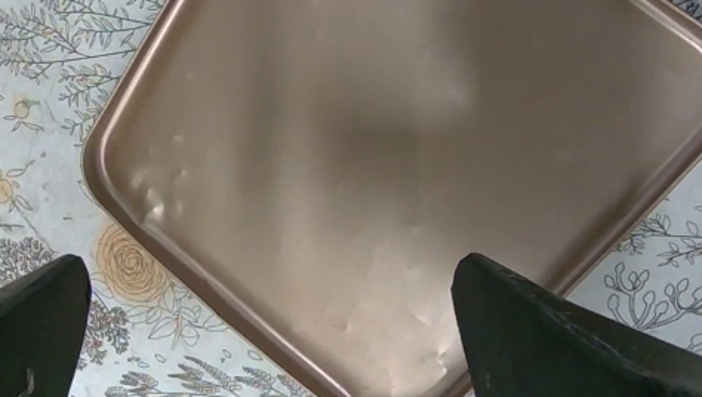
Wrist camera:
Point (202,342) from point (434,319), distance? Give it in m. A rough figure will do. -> 0.10
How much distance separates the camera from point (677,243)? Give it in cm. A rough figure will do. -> 23
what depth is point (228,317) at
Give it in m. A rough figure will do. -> 0.27
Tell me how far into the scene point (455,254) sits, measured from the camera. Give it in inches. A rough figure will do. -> 10
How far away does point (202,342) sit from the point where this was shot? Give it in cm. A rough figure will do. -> 28
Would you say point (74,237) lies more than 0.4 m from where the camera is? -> no
